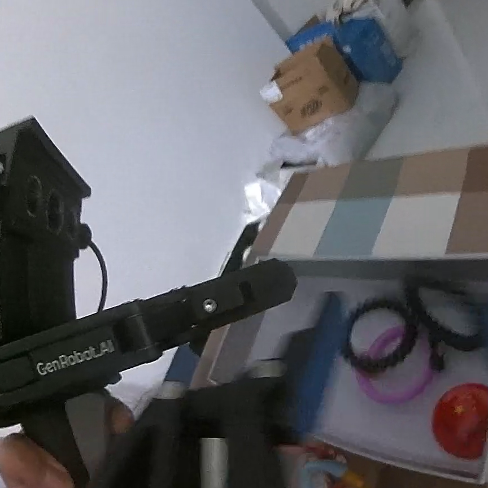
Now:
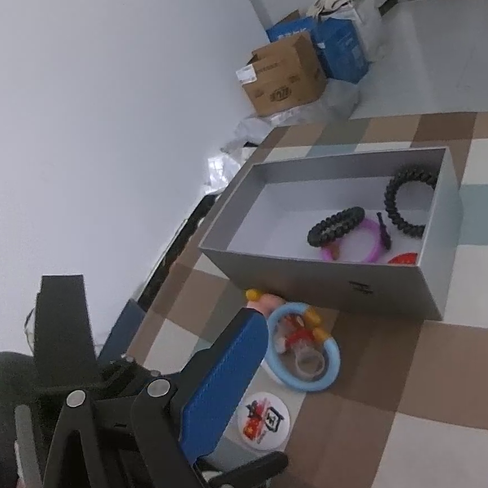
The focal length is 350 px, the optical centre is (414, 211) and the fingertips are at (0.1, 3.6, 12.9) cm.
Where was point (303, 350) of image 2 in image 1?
out of view
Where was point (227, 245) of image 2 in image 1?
[246, 359]
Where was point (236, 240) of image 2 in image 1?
[257, 348]
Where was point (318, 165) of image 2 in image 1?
[342, 266]
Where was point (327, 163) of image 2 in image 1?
[355, 266]
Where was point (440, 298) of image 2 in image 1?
out of view
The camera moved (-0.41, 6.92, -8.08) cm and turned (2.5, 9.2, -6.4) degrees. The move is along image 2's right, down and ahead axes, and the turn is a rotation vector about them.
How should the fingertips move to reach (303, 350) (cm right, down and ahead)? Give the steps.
Same point in image 1: out of view, so can't triangulate
Estimated depth: about 20.6 cm
Right of the camera: about -7.2 cm
Down from the camera: about 9.1 cm
From the fingertips = (right, down, depth) - fingertips = (-7.2, 9.1, 20.6) - (0.1, 3.6, 12.9) = (-7.3, 5.5, 7.7) cm
Between the fingers? no
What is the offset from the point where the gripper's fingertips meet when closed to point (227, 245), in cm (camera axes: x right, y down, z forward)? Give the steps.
Same point in image 1: (246, 359)
Lens distortion: too large to triangulate
Estimated depth: about 25.4 cm
Right of the camera: about -15.1 cm
Down from the camera: about 2.8 cm
From the fingertips = (right, down, depth) - fingertips = (-15.1, 2.8, 25.4) - (0.1, 3.6, 12.9) = (-15.2, -0.8, 12.5) cm
Between the fingers? no
